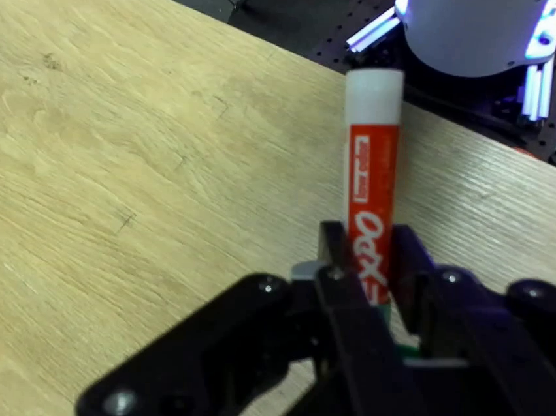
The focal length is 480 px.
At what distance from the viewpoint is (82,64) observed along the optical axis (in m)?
0.444

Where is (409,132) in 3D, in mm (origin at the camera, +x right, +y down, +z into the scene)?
(99, -57, 362)

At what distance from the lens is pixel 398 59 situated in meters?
0.568

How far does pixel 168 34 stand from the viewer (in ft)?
1.449

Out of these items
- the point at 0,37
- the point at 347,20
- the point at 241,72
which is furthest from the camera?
the point at 347,20

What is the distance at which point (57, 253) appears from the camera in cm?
36.9

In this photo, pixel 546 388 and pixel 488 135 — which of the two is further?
pixel 488 135

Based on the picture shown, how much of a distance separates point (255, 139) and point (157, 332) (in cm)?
16.3

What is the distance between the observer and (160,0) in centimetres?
46.0

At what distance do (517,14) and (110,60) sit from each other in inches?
15.29

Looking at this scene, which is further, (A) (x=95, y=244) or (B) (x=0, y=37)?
(B) (x=0, y=37)

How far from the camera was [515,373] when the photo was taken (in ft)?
0.277

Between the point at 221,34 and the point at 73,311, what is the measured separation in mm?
266

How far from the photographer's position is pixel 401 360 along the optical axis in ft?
0.291

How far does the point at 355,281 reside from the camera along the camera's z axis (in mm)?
125

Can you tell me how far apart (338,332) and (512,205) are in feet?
0.905

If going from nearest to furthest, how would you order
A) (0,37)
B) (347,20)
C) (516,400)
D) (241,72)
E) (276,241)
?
(516,400) → (276,241) → (241,72) → (0,37) → (347,20)

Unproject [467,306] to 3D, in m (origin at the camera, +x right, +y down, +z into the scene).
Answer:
(0.043, 0.022, 0.109)

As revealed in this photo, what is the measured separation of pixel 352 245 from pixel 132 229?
246mm

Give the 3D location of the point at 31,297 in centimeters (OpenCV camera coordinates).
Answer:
(-18.5, 6.8, 35.8)

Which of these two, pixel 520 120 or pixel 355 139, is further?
pixel 520 120

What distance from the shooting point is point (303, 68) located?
40.1 cm

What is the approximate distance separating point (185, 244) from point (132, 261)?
0.137ft
